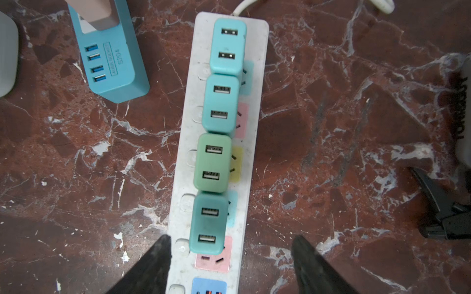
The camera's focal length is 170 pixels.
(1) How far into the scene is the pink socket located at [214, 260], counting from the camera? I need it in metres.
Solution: About 0.166 metres from the camera.
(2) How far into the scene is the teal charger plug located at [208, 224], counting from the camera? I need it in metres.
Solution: About 0.121 metres from the camera.
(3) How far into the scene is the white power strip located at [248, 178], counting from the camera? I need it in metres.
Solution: About 0.168 metres from the camera.
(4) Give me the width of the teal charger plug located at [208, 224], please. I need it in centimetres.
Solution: Around 2.6 centimetres, I'd say.
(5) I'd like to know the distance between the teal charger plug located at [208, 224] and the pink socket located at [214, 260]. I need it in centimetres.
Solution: Roughly 6.9 centimetres in a straight line.
